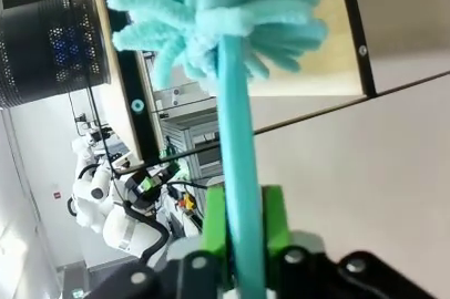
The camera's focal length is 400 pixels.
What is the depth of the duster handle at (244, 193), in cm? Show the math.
Physical span ≈ 1.2 cm
Edges: (225, 195), (261, 192)
Apparent span = √((261 − 225)² + (195 − 192)²) = 36 px
Depth = focal length × physical span / apparent span = 400 × 1.2 / 36 = 13.3 cm
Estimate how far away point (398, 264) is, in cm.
54.9
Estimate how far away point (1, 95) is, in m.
0.284
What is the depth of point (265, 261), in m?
0.124
